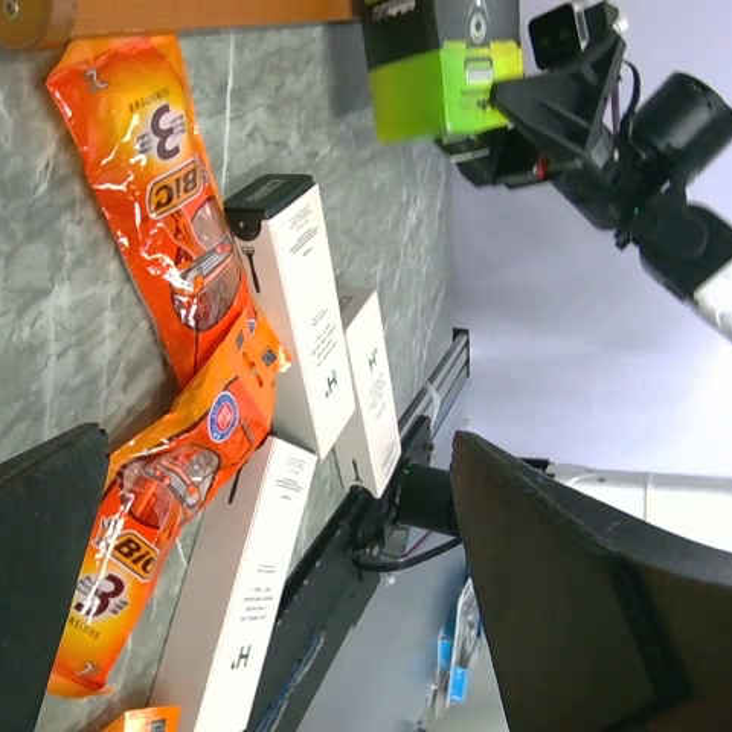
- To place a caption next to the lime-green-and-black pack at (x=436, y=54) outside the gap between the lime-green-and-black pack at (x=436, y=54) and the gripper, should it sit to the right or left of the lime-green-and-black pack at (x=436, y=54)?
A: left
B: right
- B
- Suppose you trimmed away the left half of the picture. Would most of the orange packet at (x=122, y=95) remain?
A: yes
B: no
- B
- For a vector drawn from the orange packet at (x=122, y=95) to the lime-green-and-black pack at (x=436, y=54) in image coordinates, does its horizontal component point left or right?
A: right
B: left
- A
